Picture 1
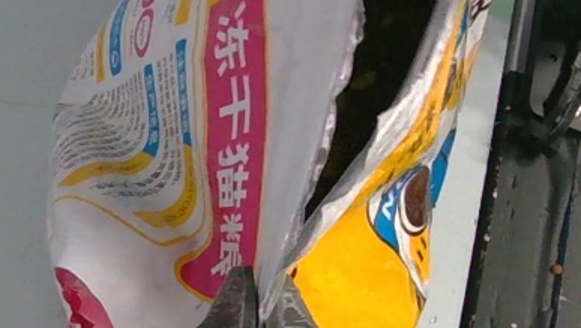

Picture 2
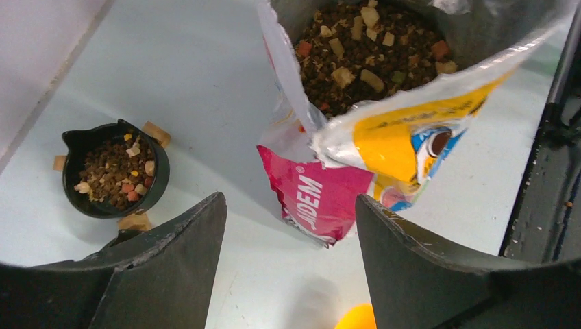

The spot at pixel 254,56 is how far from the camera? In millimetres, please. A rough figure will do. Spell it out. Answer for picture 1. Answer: one hundred forty-eight millimetres
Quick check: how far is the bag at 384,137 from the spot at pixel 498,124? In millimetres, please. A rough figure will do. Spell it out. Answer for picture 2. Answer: three hundred forty-three millimetres
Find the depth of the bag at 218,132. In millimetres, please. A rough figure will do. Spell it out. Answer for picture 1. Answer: one hundred fifty-seven millimetres
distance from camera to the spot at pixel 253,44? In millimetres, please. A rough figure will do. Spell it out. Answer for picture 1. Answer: one hundred forty-nine millimetres
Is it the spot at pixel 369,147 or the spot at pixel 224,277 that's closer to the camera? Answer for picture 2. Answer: the spot at pixel 369,147
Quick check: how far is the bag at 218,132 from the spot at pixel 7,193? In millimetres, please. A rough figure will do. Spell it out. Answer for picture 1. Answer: two hundred fifty-nine millimetres
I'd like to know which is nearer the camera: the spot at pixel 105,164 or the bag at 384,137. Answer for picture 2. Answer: the bag at 384,137
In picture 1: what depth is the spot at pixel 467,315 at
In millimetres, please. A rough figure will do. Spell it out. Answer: four hundred twenty-eight millimetres
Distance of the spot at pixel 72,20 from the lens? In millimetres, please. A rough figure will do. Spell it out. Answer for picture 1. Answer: four hundred nine millimetres
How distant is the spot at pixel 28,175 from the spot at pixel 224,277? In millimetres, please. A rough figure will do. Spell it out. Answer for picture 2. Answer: three hundred thirty-eight millimetres
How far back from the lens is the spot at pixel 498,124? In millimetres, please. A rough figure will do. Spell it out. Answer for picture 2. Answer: four hundred thirty-one millimetres
